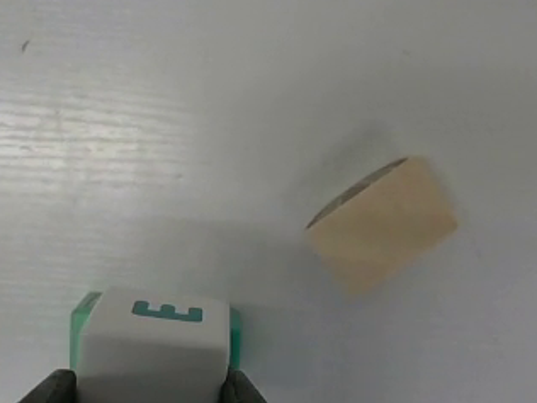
depth of the white cube
In cm, please. Number only.
Answer:
13
To pick up the pale tan rounded block, how wide is it across (cm)? Number only.
Answer:
4
